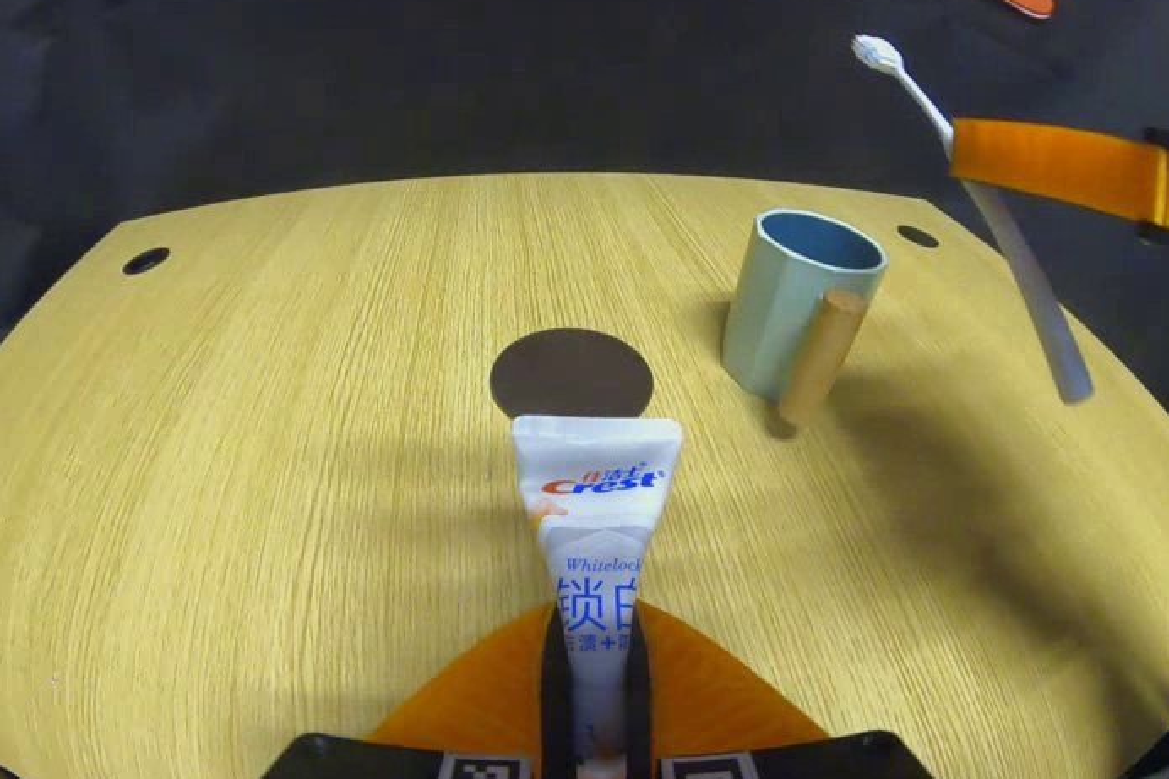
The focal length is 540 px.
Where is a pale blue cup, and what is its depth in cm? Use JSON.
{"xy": [796, 291], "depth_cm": 24.4}
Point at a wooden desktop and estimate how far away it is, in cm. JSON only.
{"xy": [222, 468], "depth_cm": 22.5}
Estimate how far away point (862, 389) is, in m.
0.31
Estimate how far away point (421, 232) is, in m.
0.43
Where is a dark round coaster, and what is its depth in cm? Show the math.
Location: (571, 372)
Opposite edges: (490, 375), (650, 371)
Size in pixels = √((650 - 490)² + (375 - 371)²) = 160 px
Actual size ≈ 9.1 cm
Depth = focal length × actual size / size in pixels = 540 × 9.1 / 160 = 30.7 cm
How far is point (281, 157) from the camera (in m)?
0.46
